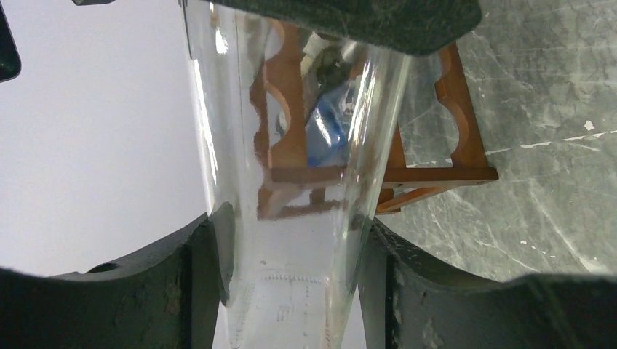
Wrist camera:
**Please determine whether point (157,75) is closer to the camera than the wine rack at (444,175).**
No

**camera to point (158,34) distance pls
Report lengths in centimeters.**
60.6cm

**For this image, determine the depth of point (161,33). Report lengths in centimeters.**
60.7cm

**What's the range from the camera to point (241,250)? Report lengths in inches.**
4.5in

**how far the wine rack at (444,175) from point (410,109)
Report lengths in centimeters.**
20.8cm

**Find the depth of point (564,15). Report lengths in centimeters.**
28.6cm

